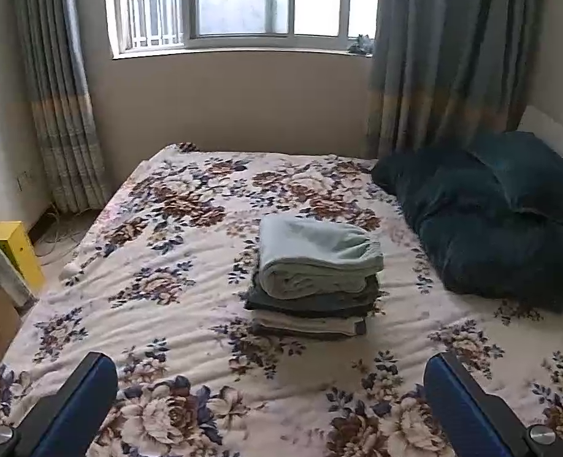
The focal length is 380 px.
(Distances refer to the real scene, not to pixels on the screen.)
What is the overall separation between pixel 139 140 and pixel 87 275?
1203mm

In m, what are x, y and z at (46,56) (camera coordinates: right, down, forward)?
(-1.253, -0.953, 1.597)

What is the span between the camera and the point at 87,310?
97.8 centimetres

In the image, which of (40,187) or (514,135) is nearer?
(514,135)

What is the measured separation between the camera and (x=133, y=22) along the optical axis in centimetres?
183.7

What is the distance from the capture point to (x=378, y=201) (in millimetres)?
1479

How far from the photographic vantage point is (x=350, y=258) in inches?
34.77

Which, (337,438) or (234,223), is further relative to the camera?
(234,223)

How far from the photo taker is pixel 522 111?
1648mm

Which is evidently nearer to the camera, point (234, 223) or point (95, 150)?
point (234, 223)

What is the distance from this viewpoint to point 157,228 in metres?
1.311

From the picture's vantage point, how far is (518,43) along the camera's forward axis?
1.460 metres

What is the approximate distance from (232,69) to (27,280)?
1.508m

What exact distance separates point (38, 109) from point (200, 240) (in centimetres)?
144.4

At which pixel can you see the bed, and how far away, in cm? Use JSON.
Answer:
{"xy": [203, 429], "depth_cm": 70.3}

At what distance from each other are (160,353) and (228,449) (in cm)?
31.2

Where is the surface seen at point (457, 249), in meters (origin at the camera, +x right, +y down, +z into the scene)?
(0.547, 0.059, 1.080)

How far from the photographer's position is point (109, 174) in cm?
222.0
